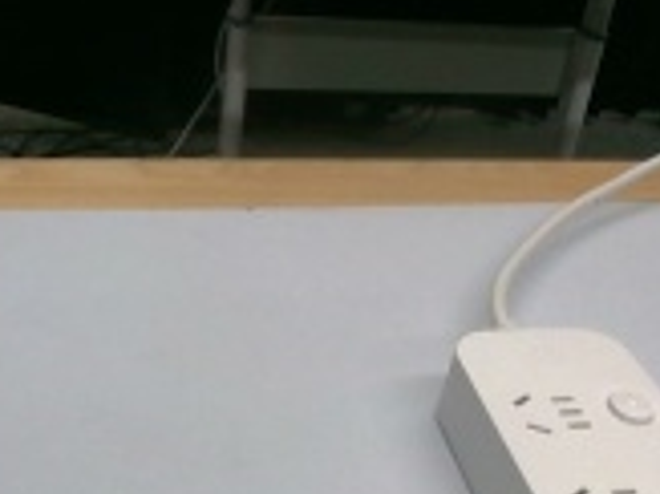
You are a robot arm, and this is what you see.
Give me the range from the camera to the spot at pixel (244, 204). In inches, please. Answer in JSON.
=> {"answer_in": 19.9}
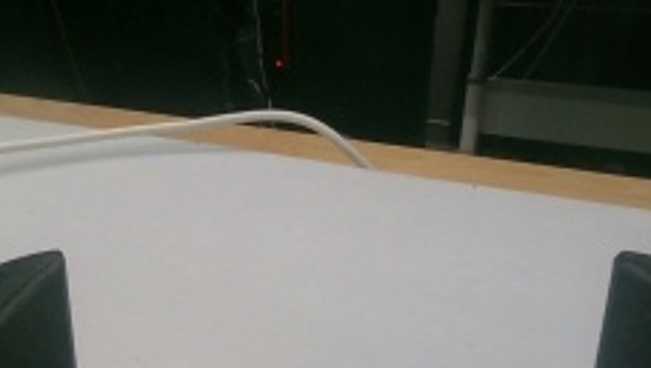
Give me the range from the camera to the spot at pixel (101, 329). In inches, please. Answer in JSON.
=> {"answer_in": 10.1}
